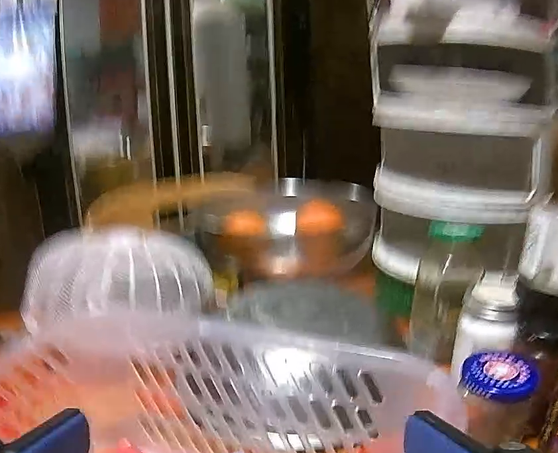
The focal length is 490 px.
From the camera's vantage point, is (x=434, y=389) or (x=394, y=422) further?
(x=394, y=422)

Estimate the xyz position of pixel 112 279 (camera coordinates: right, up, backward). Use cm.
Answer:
(-16.7, -5.1, -47.3)

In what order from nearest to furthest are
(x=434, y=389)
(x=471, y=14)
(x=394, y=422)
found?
(x=434, y=389), (x=394, y=422), (x=471, y=14)

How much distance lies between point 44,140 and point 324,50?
2.456 feet

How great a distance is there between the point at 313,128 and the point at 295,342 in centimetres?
106.8

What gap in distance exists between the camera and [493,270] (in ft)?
1.626

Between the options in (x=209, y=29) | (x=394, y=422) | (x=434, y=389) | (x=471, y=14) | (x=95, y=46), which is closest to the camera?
(x=434, y=389)

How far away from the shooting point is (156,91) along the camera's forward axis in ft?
3.834

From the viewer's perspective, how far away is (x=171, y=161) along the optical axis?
1.236 meters

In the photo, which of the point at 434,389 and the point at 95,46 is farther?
the point at 95,46

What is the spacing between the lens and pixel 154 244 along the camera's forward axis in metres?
0.541

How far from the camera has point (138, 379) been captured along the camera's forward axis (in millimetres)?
366

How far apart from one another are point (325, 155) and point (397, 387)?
1109 mm

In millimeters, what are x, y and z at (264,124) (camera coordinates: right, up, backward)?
(-36, 272, -1299)

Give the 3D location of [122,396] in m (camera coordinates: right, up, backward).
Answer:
(-0.127, -0.135, -0.368)

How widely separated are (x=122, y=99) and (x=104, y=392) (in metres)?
0.926

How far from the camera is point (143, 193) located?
37.17 inches

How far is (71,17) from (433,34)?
0.882 metres

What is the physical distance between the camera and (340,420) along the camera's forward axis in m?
0.304

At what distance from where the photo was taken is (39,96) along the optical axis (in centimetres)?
97.5

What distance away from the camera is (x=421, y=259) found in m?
0.530

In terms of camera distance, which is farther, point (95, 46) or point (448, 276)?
point (95, 46)

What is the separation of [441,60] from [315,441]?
423 mm
